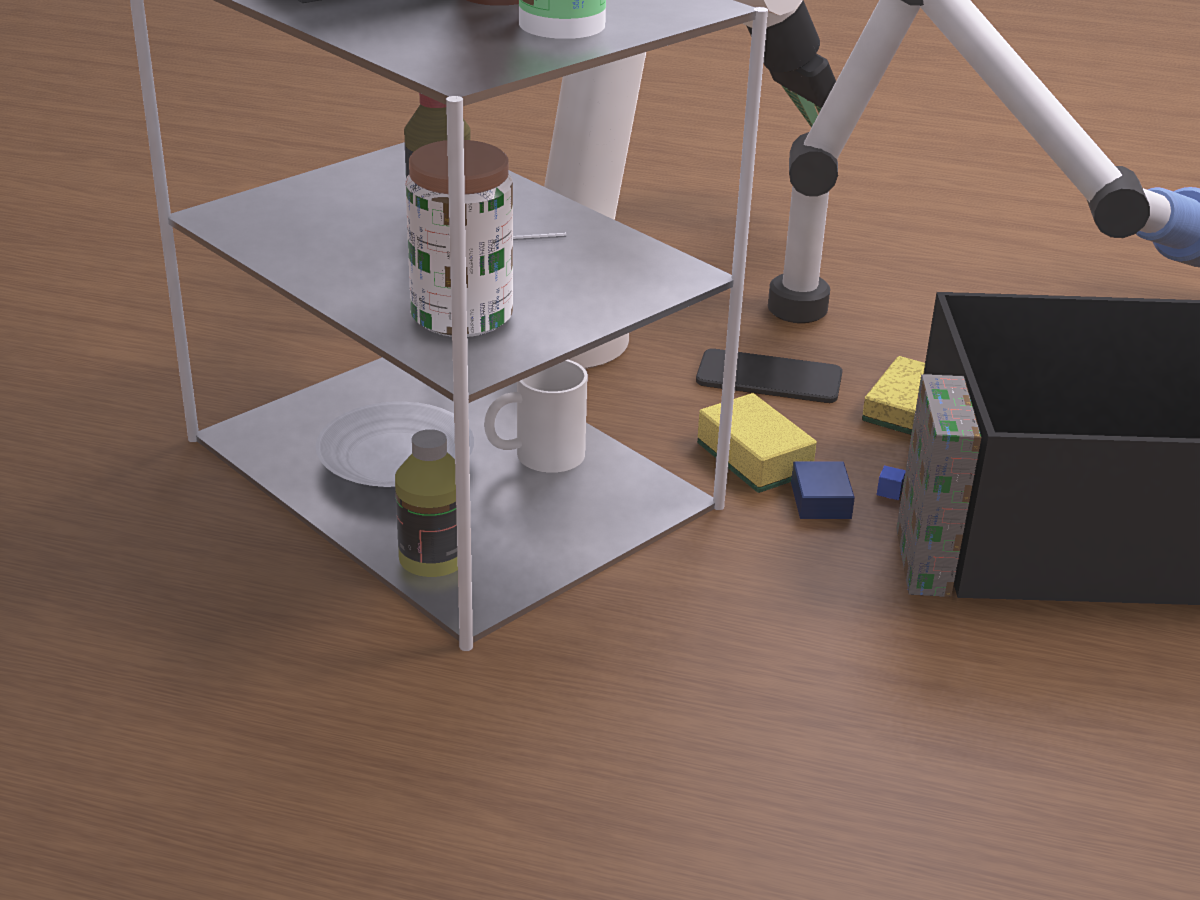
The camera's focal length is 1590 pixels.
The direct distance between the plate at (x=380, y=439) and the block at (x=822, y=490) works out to 0.4 metres.
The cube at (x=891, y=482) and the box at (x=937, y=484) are 0.2 metres apart.
